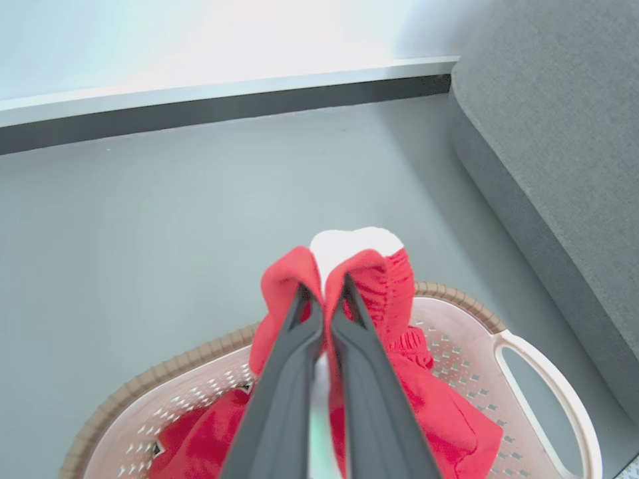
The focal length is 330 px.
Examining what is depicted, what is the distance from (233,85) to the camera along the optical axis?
0.439 meters

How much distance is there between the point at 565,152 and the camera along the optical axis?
0.318 meters

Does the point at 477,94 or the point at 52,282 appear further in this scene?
the point at 477,94

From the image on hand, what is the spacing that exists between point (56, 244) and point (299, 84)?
1.219ft

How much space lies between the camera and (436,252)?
1.449 ft

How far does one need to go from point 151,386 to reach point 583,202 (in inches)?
15.60

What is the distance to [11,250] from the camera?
0.338 m

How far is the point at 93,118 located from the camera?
0.405m

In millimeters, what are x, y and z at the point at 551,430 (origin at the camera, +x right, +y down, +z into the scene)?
(266, 219, 352)

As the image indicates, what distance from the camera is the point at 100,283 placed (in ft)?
1.118

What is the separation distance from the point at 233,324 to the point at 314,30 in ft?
1.262

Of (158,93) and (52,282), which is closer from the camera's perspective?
(52,282)

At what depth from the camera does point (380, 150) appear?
1.696 feet

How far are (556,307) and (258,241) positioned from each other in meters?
0.405

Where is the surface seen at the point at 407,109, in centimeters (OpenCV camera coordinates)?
(15.4, -22.8, 57.7)

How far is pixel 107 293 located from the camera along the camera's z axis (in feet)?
1.106

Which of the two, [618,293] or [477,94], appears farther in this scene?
[477,94]
